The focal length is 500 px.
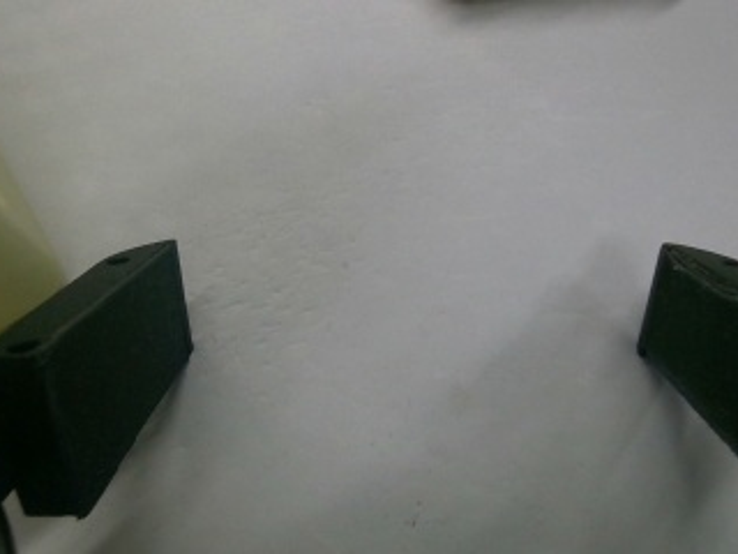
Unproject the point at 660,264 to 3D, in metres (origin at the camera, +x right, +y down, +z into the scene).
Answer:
(0.047, -0.002, 0.079)

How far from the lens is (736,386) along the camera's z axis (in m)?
0.064

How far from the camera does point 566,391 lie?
0.096 metres

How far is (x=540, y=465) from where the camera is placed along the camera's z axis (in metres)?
0.090

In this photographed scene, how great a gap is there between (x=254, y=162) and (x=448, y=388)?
6.7 cm

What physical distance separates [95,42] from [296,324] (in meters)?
0.096

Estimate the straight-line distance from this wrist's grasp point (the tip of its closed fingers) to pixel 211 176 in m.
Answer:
0.055

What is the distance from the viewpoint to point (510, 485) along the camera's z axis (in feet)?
0.291

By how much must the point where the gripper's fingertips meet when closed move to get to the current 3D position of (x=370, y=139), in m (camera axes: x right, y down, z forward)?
(-0.013, -0.035, 0.009)

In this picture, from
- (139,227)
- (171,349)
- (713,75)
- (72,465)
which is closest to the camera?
(72,465)

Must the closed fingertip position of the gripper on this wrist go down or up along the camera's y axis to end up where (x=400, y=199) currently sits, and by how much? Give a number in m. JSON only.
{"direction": "up", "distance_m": 0.020}

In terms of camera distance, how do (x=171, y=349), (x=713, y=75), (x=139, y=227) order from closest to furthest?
(x=171, y=349) < (x=139, y=227) < (x=713, y=75)

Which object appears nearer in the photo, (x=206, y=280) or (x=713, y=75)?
(x=206, y=280)

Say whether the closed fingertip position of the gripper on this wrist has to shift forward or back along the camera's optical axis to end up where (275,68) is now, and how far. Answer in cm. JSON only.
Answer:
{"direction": "forward", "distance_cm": 1.8}

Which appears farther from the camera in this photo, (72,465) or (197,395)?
(197,395)

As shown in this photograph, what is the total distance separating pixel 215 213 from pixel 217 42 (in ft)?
0.172

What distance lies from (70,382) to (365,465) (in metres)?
0.050

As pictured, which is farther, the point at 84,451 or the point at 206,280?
the point at 206,280

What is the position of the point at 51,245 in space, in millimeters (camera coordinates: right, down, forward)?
(-68, -7, 109)

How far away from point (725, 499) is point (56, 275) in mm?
131

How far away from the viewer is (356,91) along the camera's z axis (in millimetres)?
126

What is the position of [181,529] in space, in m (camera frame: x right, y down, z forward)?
(-0.032, 0.043, 0.086)

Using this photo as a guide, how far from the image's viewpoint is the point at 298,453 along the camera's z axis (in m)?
0.091

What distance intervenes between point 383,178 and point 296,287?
0.033 m

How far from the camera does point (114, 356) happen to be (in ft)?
0.233

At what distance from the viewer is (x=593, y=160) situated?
0.118 metres

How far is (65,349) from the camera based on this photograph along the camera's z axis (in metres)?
0.062
